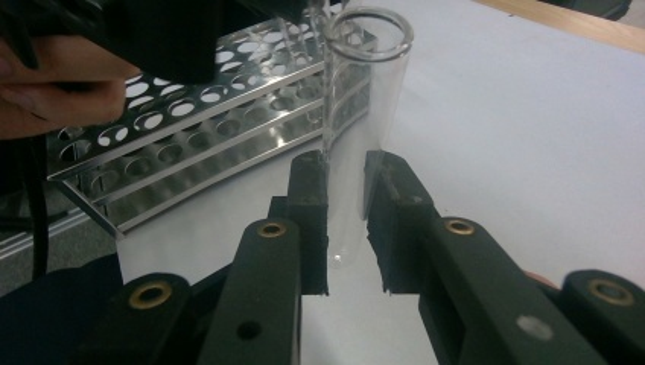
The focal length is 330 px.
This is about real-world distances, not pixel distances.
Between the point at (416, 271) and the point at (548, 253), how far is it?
about 165 mm
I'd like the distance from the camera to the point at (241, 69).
about 249 mm
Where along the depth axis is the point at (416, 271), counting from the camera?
about 83 mm
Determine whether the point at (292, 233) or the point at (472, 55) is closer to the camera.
the point at (292, 233)
